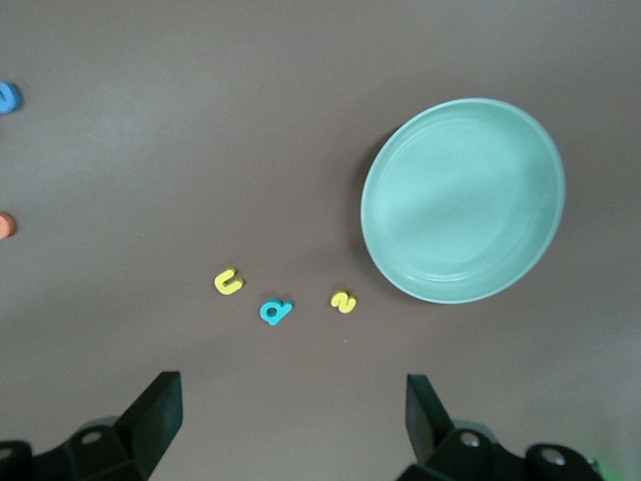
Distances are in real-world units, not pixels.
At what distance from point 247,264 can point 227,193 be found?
74 mm

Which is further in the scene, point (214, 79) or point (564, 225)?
point (564, 225)

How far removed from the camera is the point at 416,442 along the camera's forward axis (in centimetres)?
13.3

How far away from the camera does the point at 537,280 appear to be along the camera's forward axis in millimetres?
424

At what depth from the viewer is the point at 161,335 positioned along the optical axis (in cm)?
41.1

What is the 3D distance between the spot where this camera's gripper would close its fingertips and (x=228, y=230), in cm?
24.5

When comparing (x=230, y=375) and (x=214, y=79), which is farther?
(x=230, y=375)

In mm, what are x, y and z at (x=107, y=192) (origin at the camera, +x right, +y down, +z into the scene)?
(-204, -47, 365)

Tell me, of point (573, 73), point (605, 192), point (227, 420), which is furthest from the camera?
point (227, 420)

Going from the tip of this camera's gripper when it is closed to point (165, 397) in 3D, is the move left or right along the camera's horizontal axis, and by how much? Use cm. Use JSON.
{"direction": "left", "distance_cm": 4.4}

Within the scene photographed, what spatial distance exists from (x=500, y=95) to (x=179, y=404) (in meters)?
0.370

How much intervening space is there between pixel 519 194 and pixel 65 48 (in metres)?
0.439

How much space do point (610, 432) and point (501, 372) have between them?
18.7 centimetres

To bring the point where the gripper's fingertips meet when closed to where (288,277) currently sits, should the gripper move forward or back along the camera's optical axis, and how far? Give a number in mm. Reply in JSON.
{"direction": "forward", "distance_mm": 239}

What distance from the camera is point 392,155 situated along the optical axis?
1.206 ft

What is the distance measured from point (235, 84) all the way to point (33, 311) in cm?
30.8

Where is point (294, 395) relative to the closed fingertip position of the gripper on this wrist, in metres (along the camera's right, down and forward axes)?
(-0.021, 0.117, 0.282)

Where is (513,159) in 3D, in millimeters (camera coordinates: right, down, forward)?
(187, -81, 379)

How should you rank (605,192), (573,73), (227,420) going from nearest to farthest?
(573,73)
(605,192)
(227,420)

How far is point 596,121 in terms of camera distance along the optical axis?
1.238 ft

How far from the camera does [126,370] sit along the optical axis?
42.1cm

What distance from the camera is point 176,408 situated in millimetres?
144

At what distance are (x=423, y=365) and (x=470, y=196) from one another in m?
0.199

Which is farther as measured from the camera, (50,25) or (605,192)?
(605,192)

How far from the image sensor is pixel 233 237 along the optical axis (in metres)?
0.386

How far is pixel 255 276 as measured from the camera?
399mm

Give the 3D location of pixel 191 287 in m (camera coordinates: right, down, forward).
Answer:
(-0.135, 0.046, 0.398)
